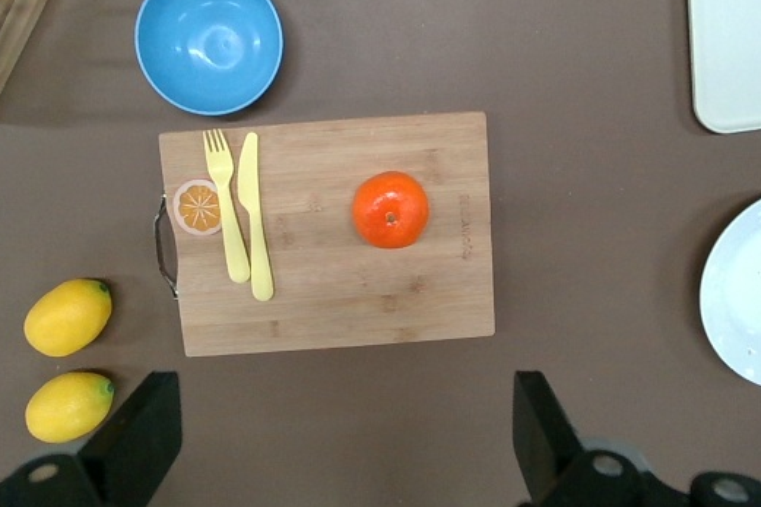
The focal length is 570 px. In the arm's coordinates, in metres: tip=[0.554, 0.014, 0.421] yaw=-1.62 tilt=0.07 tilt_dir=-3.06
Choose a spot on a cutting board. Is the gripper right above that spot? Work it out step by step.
Cutting board: pixel (345, 294)
Going straight down, the gripper lands at: (370, 166)
Offset right in the image ≈ -0.030 m
Offset up in the image ≈ -0.133 m
Image right, in the arm's axes = (cos(yaw), sin(yaw)) = (cos(-1.62), sin(-1.62)) = (-0.049, -0.999)
Image up, in the arm's axes = (-sin(yaw), cos(yaw)) = (0.999, -0.049)
Move = offset right × image right + offset up × image up = -0.030 × (-0.049, -0.999) + (-0.133) × (0.999, -0.049) = (-0.131, 0.036) m
Target = tip + move = (0.554, 0.014) + (-0.131, 0.036) = (0.423, 0.050) m
Length of the move = √((-0.131)² + 0.036²) = 0.136 m
Lined up (within 0.02 m)? 0.136 ≥ 0.02, so no
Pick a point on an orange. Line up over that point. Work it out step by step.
Orange: pixel (390, 200)
Going straight down, the gripper lands at: (370, 166)
Offset right in the image ≈ 0.018 m
Offset up in the image ≈ -0.023 m
Image right, in the arm's axes = (cos(yaw), sin(yaw)) = (cos(-1.62), sin(-1.62)) = (-0.049, -0.999)
Image up, in the arm's axes = (-sin(yaw), cos(yaw)) = (0.999, -0.049)
Move = offset right × image right + offset up × image up = 0.018 × (-0.049, -0.999) + (-0.023) × (0.999, -0.049) = (-0.024, -0.017) m
Target = tip + move = (0.554, 0.014) + (-0.024, -0.017) = (0.530, -0.003) m
Length of the move = √((-0.024)² + (-0.017)²) = 0.029 m
Already lined up (within 0.02 m)? 0.029 ≥ 0.02, so no
